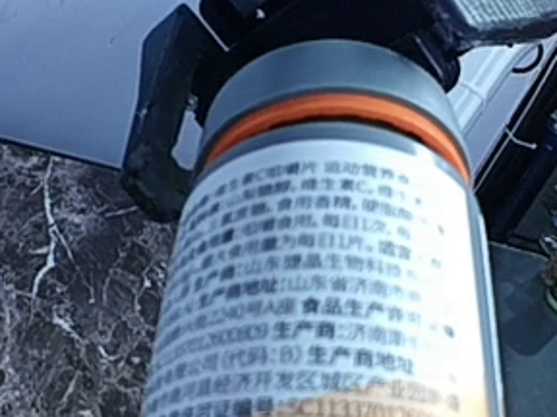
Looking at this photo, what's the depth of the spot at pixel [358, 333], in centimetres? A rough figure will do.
8 centimetres
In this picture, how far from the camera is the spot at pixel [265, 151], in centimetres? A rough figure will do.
10 centimetres
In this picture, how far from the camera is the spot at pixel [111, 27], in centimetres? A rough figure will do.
65 centimetres
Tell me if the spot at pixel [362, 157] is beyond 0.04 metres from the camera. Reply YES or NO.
YES
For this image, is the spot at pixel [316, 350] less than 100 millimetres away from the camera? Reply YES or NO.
YES
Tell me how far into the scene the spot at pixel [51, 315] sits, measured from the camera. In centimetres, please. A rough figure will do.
48 centimetres
